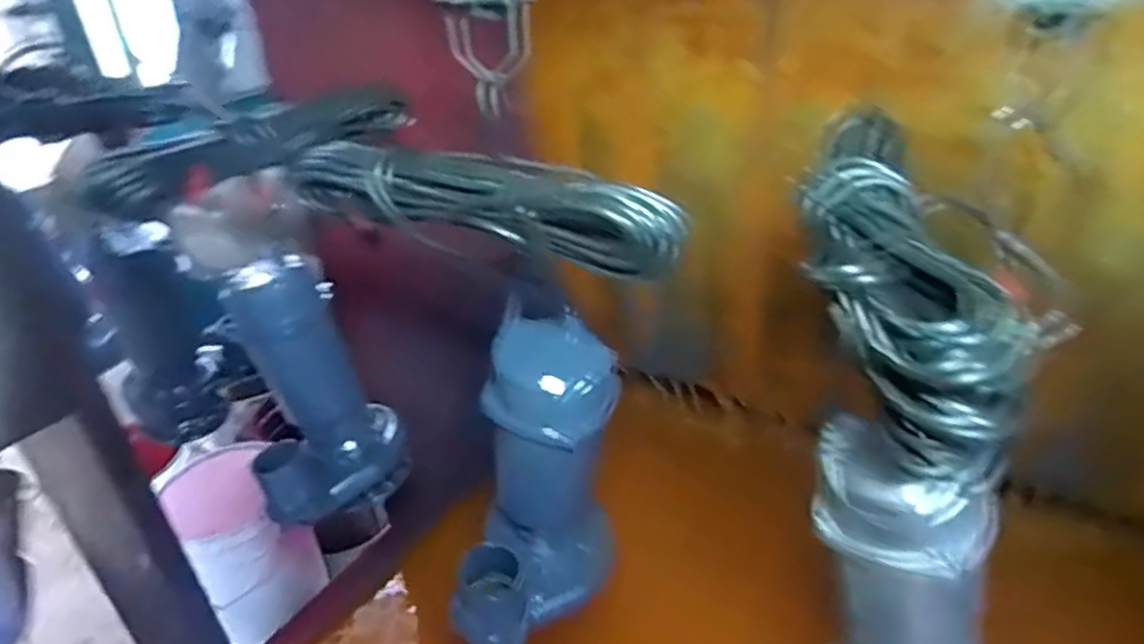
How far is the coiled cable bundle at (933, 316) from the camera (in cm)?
44.7
